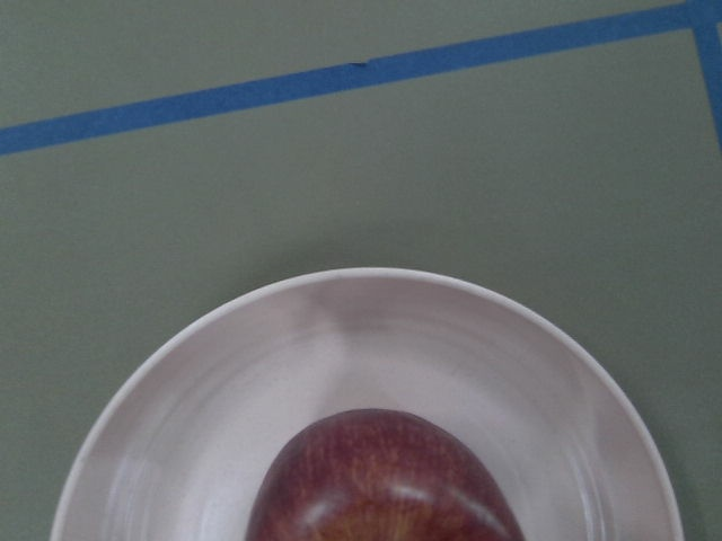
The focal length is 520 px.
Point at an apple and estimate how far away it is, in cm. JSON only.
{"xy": [367, 473], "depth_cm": 12.8}
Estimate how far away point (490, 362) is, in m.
0.183
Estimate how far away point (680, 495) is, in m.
0.192
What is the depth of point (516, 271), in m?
0.193
